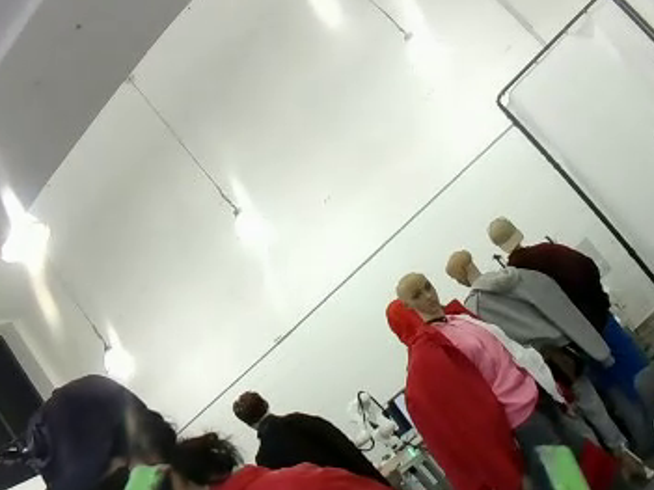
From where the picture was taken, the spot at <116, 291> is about 7.1 meters away.
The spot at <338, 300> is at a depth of 6.6 meters.
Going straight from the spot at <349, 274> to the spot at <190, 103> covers 2.4 meters.
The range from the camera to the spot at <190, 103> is 6.6 meters.
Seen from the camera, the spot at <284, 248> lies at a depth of 6.6 meters.
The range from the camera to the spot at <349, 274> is 6.4 meters.
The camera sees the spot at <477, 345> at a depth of 2.5 meters.
